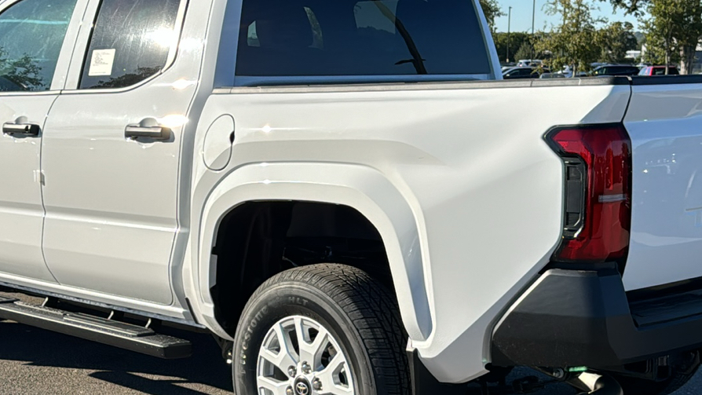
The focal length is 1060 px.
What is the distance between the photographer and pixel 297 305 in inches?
152

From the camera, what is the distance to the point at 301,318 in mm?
3896

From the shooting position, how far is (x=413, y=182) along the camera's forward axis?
3507 millimetres

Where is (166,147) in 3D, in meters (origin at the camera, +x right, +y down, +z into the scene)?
(-0.73, -0.20, 4.27)

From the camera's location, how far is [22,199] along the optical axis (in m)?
5.02

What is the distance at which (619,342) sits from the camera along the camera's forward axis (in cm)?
314

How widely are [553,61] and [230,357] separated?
4173 centimetres

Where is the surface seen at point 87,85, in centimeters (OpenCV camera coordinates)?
(-117, -50, 482)

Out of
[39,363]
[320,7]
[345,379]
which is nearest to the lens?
[345,379]

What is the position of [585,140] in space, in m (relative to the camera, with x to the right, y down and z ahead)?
(0.69, -0.17, 3.13)

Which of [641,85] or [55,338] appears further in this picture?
[55,338]

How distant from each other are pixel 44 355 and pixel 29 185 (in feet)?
4.71

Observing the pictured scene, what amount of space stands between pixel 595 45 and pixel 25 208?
4002 centimetres

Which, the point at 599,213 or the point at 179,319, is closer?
the point at 599,213

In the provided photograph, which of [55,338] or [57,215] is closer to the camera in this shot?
[57,215]

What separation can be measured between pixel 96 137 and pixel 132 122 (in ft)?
0.76

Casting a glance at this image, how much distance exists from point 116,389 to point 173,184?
5.12 feet

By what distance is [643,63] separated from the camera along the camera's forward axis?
164 feet

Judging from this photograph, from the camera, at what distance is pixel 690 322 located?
3.31 metres

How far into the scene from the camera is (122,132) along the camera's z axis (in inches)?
176

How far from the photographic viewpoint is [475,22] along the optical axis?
537 cm

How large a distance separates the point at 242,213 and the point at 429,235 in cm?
102

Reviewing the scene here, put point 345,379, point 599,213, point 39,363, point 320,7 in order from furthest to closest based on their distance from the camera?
point 39,363 > point 320,7 > point 345,379 > point 599,213
